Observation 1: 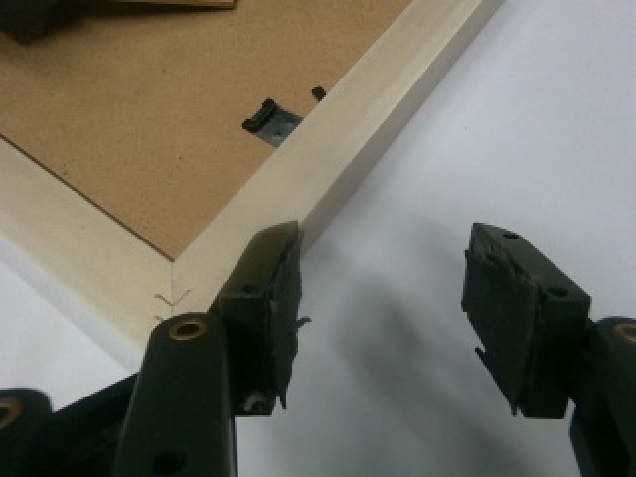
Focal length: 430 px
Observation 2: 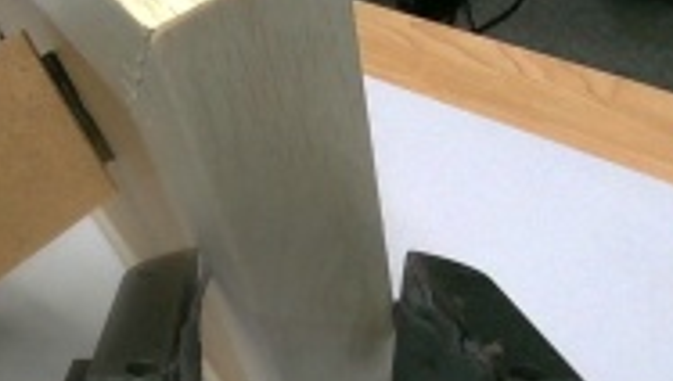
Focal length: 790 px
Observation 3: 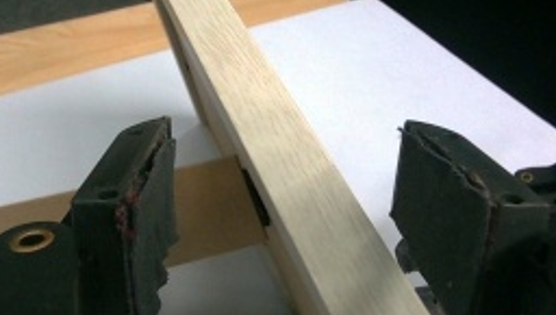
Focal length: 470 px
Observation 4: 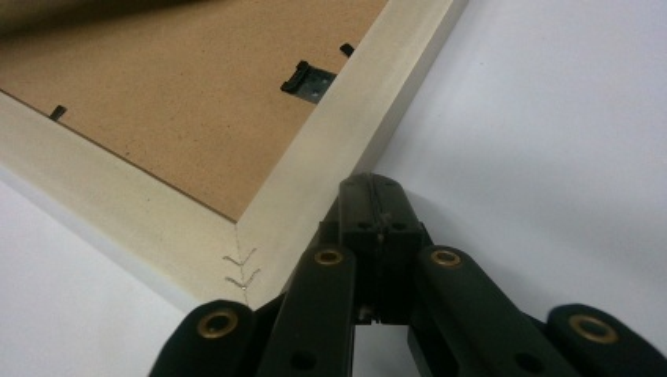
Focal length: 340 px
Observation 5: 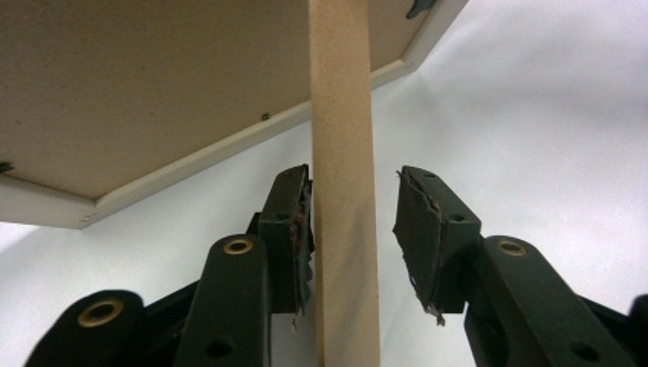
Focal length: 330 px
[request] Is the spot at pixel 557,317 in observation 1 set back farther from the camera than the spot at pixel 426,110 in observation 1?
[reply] No
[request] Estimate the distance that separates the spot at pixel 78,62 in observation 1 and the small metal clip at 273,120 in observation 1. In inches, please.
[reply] 3.4 in
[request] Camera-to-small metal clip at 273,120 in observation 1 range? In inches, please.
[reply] 5.6 in
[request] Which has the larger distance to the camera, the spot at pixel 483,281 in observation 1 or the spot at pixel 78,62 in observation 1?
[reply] The spot at pixel 78,62 in observation 1
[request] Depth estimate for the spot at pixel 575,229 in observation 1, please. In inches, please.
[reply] 5.4 in
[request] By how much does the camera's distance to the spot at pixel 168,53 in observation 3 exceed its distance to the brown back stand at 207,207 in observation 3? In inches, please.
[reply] 9.2 in
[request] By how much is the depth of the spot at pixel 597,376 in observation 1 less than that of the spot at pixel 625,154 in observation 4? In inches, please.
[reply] 2.0 in
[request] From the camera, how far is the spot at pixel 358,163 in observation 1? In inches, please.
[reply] 5.1 in
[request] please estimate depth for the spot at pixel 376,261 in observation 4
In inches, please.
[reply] 3.0 in
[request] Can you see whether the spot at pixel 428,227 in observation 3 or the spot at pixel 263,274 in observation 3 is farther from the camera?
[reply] The spot at pixel 263,274 in observation 3
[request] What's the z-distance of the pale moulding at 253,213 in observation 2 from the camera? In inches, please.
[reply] 3.4 in
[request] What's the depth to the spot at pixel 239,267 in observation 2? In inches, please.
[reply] 3.6 in
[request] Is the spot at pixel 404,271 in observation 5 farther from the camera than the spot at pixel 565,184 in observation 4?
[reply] Yes
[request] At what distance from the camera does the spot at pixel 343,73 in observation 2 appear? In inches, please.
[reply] 3.3 in
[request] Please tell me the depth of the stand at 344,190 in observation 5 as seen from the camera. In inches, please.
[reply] 3.5 in
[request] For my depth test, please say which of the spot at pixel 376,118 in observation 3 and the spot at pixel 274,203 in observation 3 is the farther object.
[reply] The spot at pixel 376,118 in observation 3
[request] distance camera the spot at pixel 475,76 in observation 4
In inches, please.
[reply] 5.2 in
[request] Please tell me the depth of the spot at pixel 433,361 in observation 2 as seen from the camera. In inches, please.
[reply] 3.5 in
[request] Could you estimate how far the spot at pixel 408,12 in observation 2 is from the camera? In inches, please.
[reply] 65.9 in
